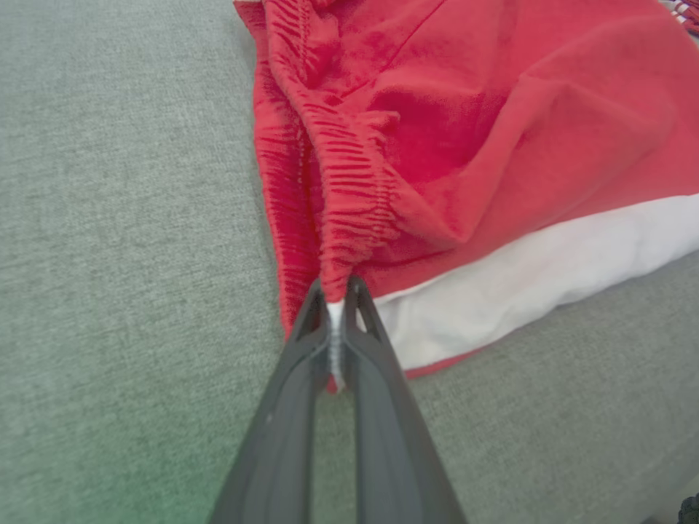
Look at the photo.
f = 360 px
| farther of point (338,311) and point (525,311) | point (525,311) |
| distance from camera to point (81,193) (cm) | 11.7 |
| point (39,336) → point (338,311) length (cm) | 8.6 |
